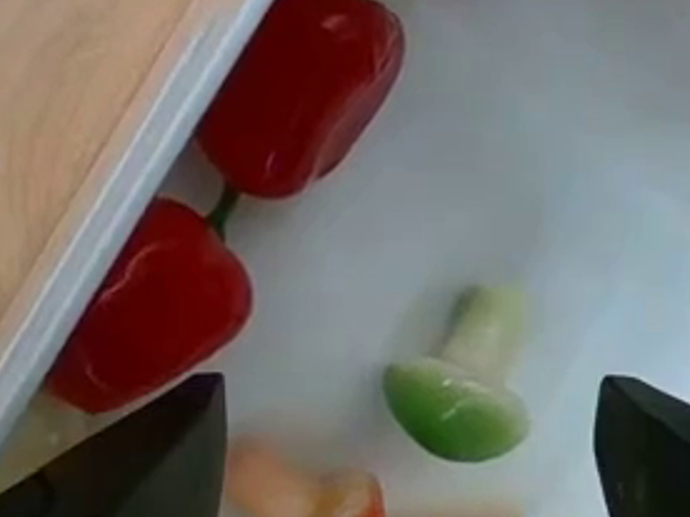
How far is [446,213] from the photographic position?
0.550ft

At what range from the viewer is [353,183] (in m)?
0.158

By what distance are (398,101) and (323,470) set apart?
7.9 cm

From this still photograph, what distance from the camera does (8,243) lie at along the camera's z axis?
0.447 feet

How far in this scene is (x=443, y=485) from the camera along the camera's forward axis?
187mm

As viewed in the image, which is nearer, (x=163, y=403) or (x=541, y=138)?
(x=163, y=403)

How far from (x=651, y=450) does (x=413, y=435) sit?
0.085 metres

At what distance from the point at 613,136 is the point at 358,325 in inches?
2.69

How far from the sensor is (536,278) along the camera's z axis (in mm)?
181

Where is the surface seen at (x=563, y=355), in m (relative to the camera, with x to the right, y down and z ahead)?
(0.050, 0.023, 0.189)

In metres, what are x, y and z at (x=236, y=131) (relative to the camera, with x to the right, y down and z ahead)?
(-0.017, -0.020, 0.127)

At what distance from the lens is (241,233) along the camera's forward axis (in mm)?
152

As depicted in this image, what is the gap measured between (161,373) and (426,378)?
63 millimetres

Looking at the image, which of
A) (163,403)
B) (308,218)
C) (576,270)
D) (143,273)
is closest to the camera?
(163,403)

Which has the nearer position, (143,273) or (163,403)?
(163,403)

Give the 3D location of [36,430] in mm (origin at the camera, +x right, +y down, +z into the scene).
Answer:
(-57, 32, 146)

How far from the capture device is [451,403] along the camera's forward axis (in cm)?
16.8

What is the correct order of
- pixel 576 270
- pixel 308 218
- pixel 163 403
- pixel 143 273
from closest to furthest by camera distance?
pixel 163 403
pixel 143 273
pixel 308 218
pixel 576 270

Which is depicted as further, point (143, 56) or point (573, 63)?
point (573, 63)

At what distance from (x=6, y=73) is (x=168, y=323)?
0.049m

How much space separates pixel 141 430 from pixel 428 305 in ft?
0.309

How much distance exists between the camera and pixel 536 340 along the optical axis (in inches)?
7.31

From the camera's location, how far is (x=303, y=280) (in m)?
0.160
